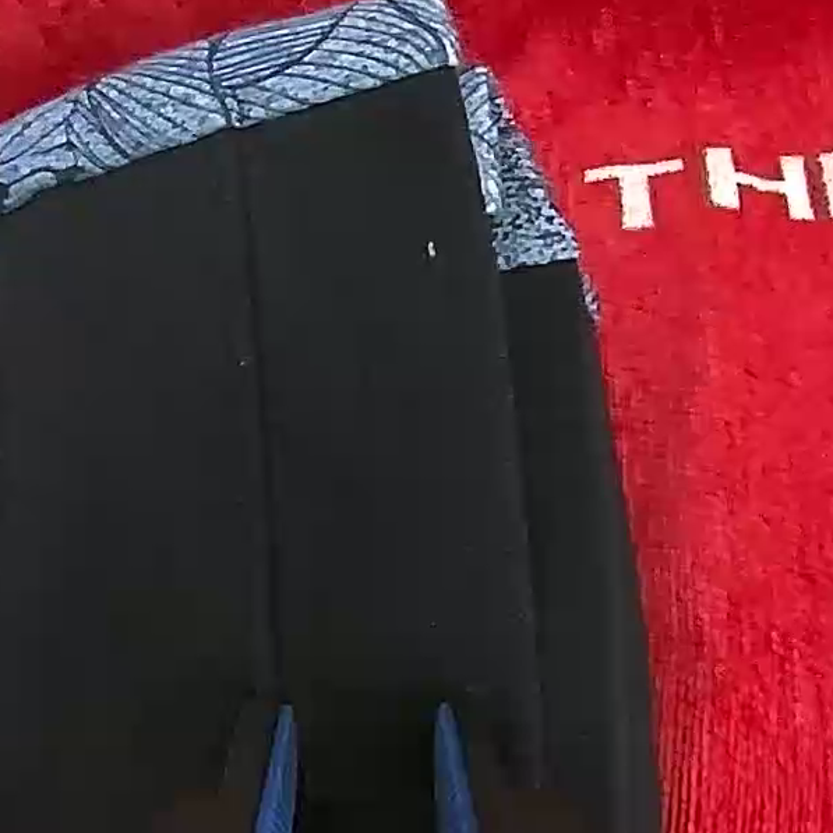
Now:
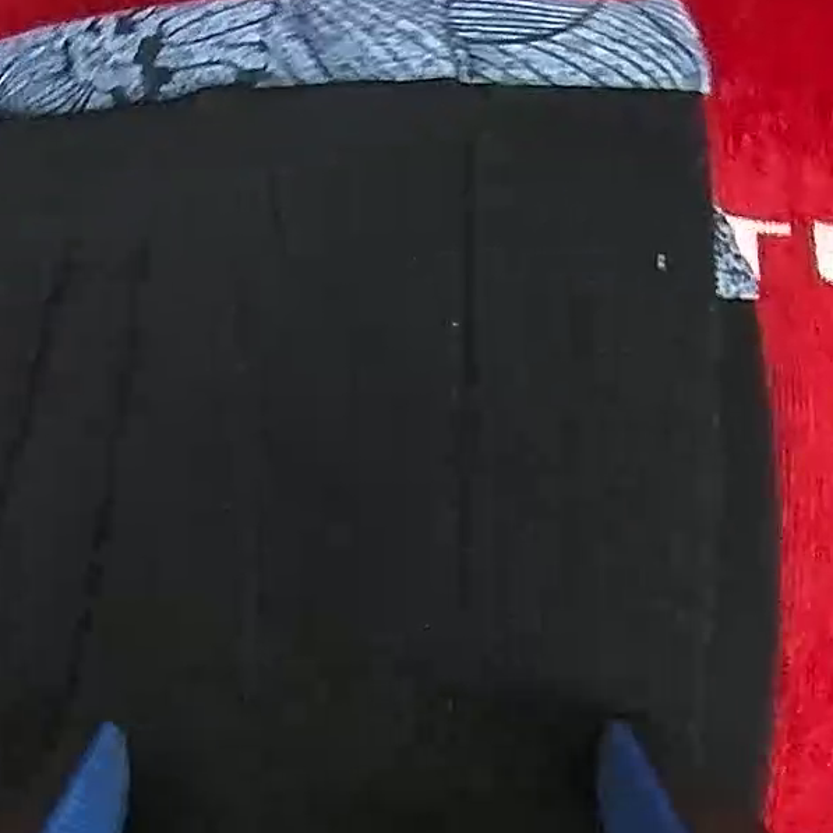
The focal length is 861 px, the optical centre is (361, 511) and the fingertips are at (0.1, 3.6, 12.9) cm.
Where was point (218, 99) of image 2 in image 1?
[48, 201]
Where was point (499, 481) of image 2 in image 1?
[290, 502]
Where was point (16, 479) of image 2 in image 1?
out of view
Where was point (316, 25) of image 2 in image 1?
[106, 113]
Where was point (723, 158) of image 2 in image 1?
[604, 109]
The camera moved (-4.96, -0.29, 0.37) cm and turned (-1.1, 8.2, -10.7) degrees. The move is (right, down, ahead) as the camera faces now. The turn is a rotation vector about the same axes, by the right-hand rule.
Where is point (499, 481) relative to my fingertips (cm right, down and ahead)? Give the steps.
Same point in image 1: (290, 502)
Lens distortion: small
With the camera's turn undone = (290, 502) rotated by (1.1, -8.2, 10.7) degrees = (169, 460)
Parallax in x = 169 - 499 = -330 px
Pixels from centre = 169 - 361 = -192 px
Depth = (focal length * move right - pixels from centre * move ahead) / parallax = (861 * (-4.96) - (-192) * 0.37) / (-330) = (-4270.56 - (-71.04)) / (-330) = -4199.52 / (-330) = 12.7 cm
Right of the camera = (x - centre x) * depth / focal length = (499 - 361) * 12.7 / 861 = 2.0 cm
Down from the camera = (y - centre y) * depth / focal length = (481 - 511) * 12.7 / 861 = -0.4 cm
Offset = (right, down, depth) - fingertips = (2.0, -0.4, 12.7) - (0.1, 3.6, 12.9) = (1.9, -4.0, -0.2) cm
Would the fingertips close on that exact spot? no
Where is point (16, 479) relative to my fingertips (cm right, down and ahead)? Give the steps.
Same point in image 1: out of view, so can't triangulate
Depth ≈ 13.9 cm
Right of the camera ≈ -5.9 cm
Down from the camera ≈ -0.6 cm
Offset = (right, down, depth) - fingertips = (-5.9, -0.6, 13.9) - (0.1, 3.6, 12.9) = (-6.0, -4.2, 1.0) cm
Would the fingertips close on that exact spot? no
